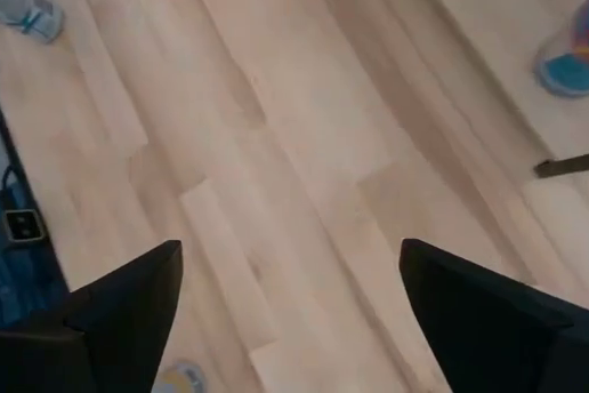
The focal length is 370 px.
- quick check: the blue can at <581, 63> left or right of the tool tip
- Right.
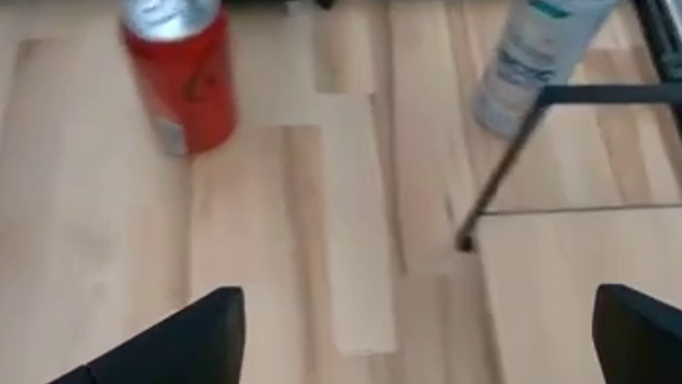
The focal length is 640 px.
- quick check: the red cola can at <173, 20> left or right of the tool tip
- Left.
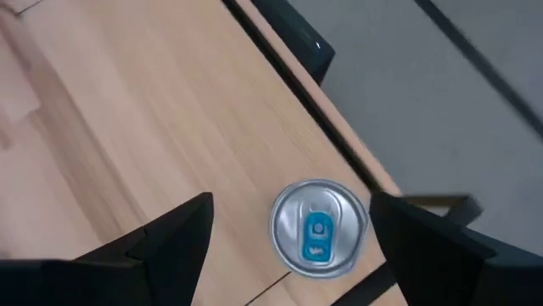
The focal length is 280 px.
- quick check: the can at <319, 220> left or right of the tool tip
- Right.
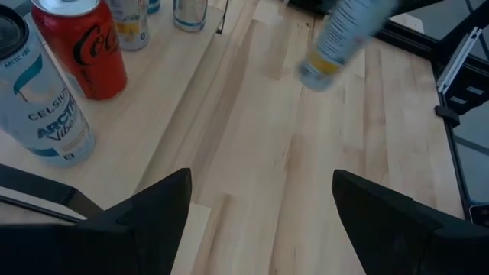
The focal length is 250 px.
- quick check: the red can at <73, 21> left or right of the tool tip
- Left.
